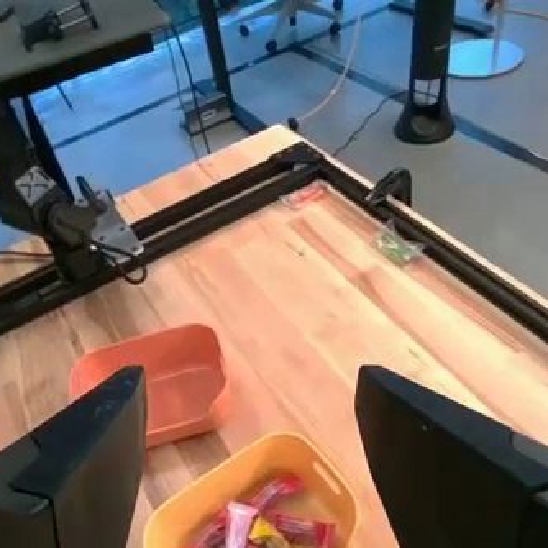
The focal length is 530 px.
Input: How far should I advance the hand so its fingertips are level with the yellow tray at column 166, row 527?
Output: about 24.1 cm
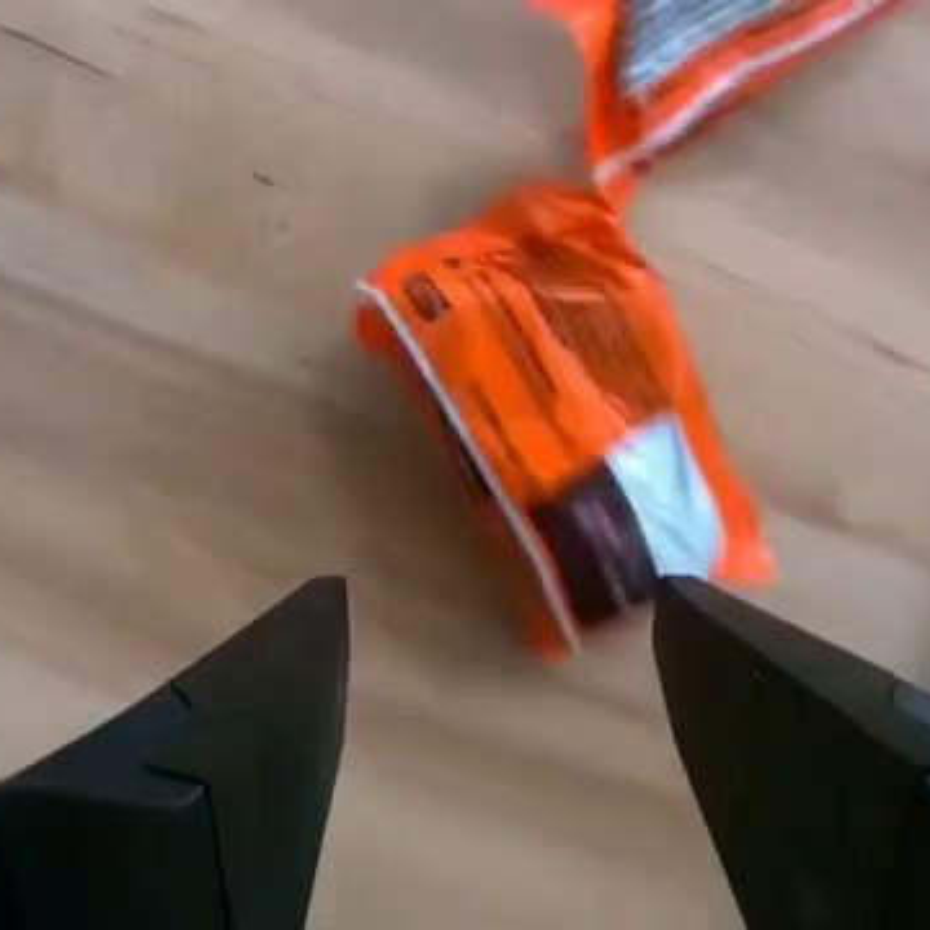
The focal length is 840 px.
Input: How far should I advance the hand so its fingertips are level with the orange-wrapped candy at column 569, row 412?
Output: about 3.7 cm
